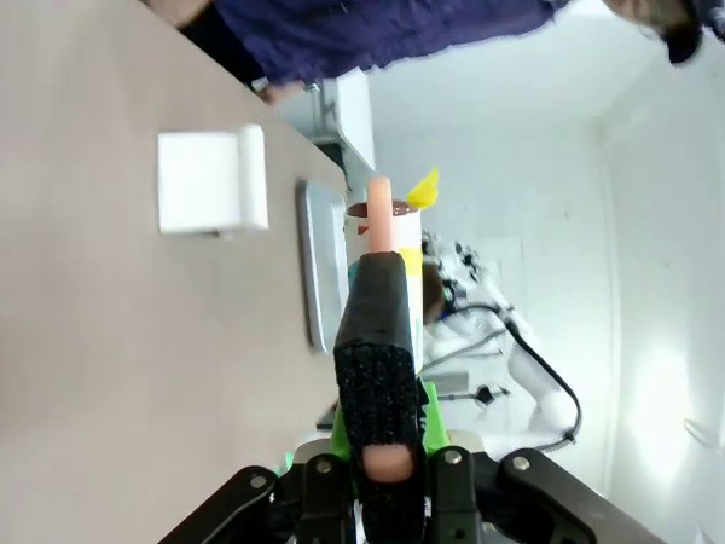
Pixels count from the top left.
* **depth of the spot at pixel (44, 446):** 23.5 cm.
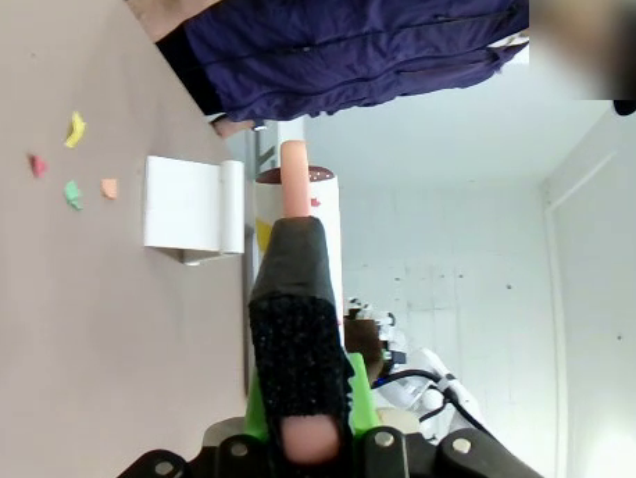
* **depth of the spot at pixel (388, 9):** 77.2 cm.
